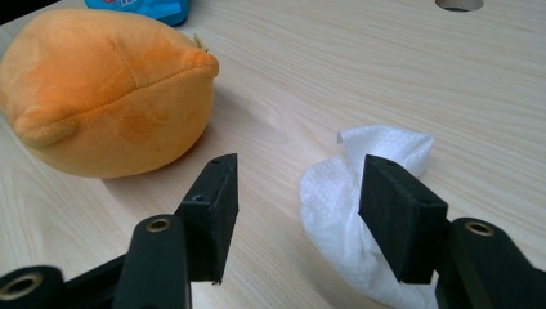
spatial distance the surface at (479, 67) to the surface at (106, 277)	308 millimetres.
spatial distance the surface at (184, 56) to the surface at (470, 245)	164 millimetres.
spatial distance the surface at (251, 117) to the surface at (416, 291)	172 millimetres.
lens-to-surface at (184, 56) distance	168 millimetres.
